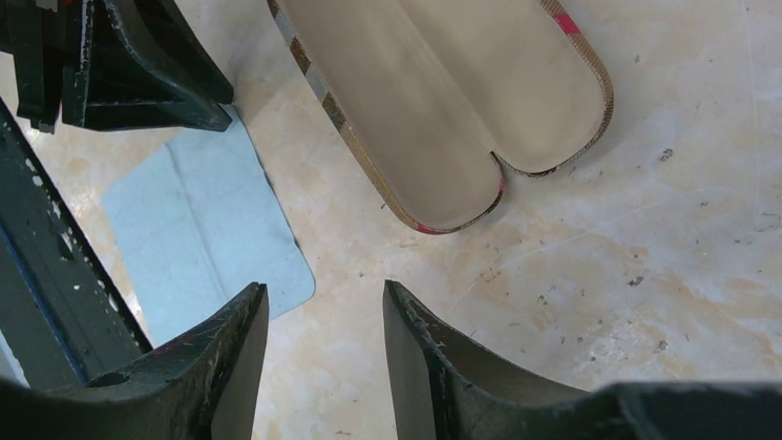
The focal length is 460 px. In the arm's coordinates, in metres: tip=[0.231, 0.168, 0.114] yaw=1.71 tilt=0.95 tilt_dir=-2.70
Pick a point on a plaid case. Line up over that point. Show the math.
Plaid case: at (448, 89)
Going straight down, the gripper lands at: (402, 271)
Gap right in the image ≈ 0.025 m
Gap up in the image ≈ 0.094 m
Image right, in the arm's axes = (cos(yaw), sin(yaw)) = (cos(1.71), sin(1.71)) = (-0.139, 0.990)
Image up, in the arm's axes = (-sin(yaw), cos(yaw)) = (-0.990, -0.139)
Move = gap right × image right + gap up × image up = 0.025 × (-0.139, 0.990) + 0.094 × (-0.990, -0.139) = (-0.097, 0.012) m
New position = tip + move = (0.231, 0.168) + (-0.097, 0.012) = (0.134, 0.180) m
Length of the move = √((-0.097)² + 0.012²) = 0.098 m
Already lined up (within 0.02 m)? 0.098 ≥ 0.02, so no
